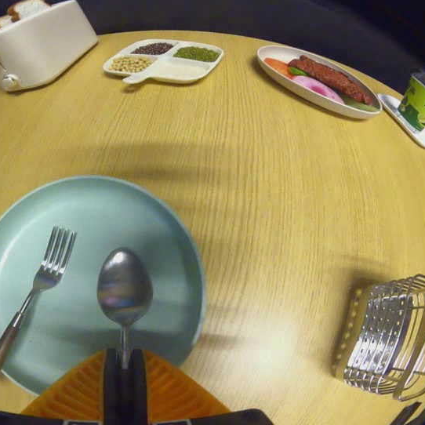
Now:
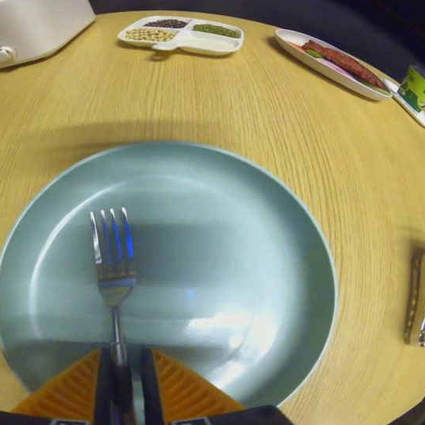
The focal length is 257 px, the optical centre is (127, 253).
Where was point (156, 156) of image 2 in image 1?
[88, 186]
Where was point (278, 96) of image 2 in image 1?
[229, 122]
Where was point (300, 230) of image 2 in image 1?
[187, 247]
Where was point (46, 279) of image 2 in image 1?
[9, 267]
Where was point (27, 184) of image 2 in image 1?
[10, 199]
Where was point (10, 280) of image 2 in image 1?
out of view
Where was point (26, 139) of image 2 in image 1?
[16, 162]
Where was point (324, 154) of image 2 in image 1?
[253, 179]
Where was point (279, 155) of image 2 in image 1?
[201, 182]
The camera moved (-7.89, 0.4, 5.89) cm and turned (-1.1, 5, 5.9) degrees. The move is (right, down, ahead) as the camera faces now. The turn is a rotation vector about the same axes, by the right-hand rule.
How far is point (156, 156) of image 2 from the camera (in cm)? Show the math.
Match in image 1: (88, 186)
Lens distortion: too large to triangulate
Depth by eye ≈ 15.3 cm
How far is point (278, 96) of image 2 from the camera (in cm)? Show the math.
Match in image 1: (229, 122)
Lens distortion: too large to triangulate
Depth by eye ≈ 17.6 cm
